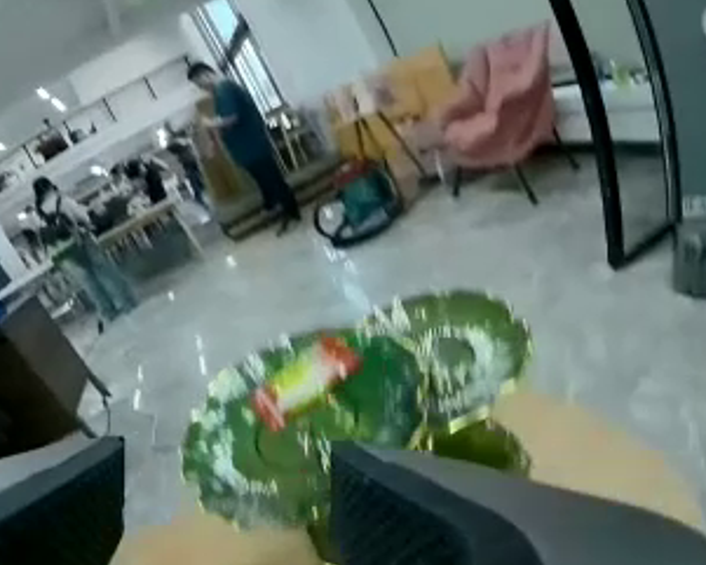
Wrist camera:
1. How far off is the dishes at (343, 395) from whoever took this picture? Write 'N/A' for anything that's not in the picture.
~0.8 ft
2. how much further back is the point at (439, 148) compared to the point at (200, 371)
~4.2 ft
